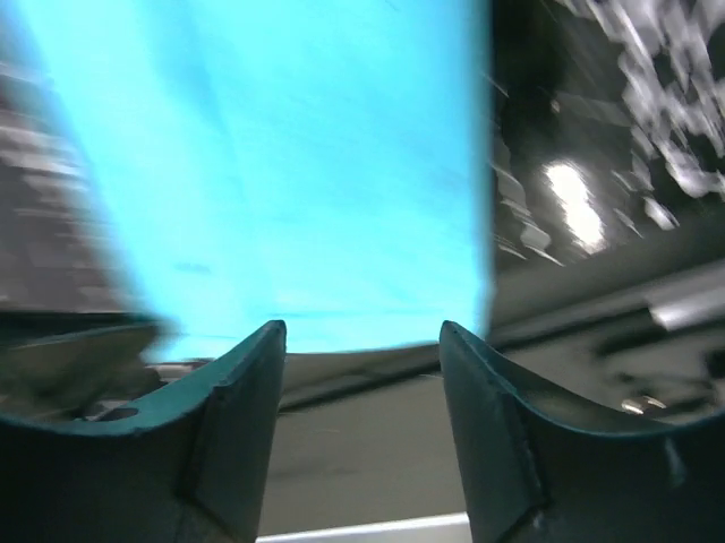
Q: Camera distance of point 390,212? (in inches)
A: Approximately 9 inches.
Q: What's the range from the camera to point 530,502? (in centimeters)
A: It's 7 centimeters away.
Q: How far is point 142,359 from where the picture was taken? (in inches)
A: It's 11 inches away.
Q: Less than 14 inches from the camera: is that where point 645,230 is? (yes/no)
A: yes
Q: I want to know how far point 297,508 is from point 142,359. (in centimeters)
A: roughly 19 centimeters
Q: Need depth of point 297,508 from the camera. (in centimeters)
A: I'd say 36 centimeters.
